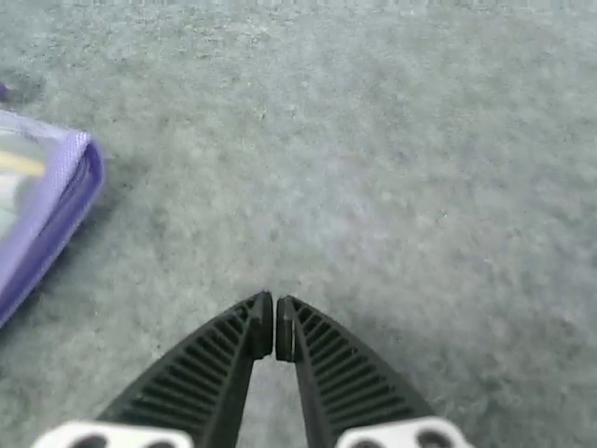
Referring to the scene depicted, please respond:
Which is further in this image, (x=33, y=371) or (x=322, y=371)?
(x=33, y=371)

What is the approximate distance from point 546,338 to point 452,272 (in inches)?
1.82

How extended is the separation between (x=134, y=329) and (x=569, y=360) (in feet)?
0.60

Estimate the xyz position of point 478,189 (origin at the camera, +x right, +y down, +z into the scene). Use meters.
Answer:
(0.090, -0.019, 0.223)

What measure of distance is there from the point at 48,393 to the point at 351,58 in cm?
24.4

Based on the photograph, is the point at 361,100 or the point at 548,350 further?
the point at 361,100

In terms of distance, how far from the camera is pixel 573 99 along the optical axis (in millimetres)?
257

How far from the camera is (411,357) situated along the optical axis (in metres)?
0.18

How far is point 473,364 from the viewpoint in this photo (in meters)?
0.17

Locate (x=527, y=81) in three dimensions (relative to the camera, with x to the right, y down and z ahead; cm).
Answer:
(13.8, -9.0, 26.5)

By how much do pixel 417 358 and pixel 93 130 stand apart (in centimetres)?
21.0

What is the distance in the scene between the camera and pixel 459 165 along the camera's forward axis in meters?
0.23

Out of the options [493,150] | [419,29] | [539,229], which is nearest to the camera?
[539,229]

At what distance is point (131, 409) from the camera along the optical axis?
3.14 inches

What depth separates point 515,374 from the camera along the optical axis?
17.3 centimetres

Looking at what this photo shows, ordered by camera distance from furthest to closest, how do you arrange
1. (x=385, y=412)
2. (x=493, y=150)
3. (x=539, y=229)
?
(x=493, y=150)
(x=539, y=229)
(x=385, y=412)

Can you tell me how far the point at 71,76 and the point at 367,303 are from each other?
227mm

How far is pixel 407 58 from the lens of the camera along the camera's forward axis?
10.84 inches

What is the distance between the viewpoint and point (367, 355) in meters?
0.10

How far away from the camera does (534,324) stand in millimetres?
184

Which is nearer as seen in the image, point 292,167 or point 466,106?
point 292,167

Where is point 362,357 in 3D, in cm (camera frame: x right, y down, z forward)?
(1.3, 3.1, 9.9)

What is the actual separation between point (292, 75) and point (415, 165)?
0.325ft
